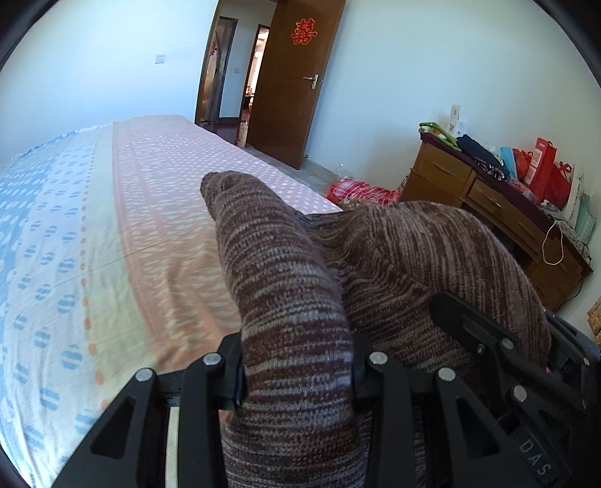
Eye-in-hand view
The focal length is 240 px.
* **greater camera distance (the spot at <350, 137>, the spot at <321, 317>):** The spot at <350, 137>
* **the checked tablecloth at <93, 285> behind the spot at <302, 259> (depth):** Not in frame
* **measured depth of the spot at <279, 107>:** 218.7 centimeters
